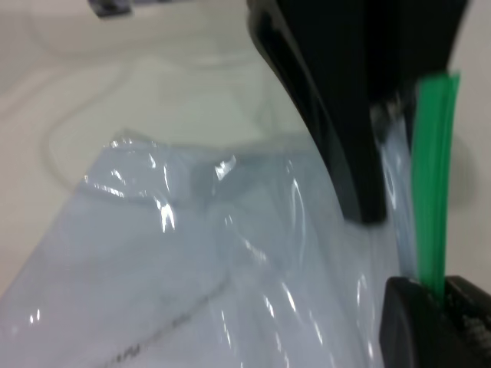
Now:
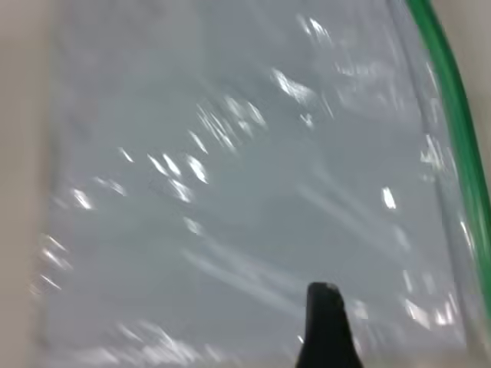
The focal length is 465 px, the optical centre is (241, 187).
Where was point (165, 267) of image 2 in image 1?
out of view
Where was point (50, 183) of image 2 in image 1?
out of view
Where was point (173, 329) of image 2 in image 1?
out of view
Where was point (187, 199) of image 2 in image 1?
out of view
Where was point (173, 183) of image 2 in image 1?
out of view
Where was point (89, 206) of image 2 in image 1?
out of view
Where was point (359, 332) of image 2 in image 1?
out of view
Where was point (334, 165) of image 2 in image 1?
out of view
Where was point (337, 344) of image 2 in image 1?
on the gripper
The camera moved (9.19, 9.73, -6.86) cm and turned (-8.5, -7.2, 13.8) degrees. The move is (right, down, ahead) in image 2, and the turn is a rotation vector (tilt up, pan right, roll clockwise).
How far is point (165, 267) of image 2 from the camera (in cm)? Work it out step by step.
Same point in image 1: out of view, so can't triangulate
Estimated depth ≈ 24.5 cm
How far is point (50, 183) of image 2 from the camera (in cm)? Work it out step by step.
Same point in image 1: out of view, so can't triangulate
Estimated depth ≈ 28.1 cm
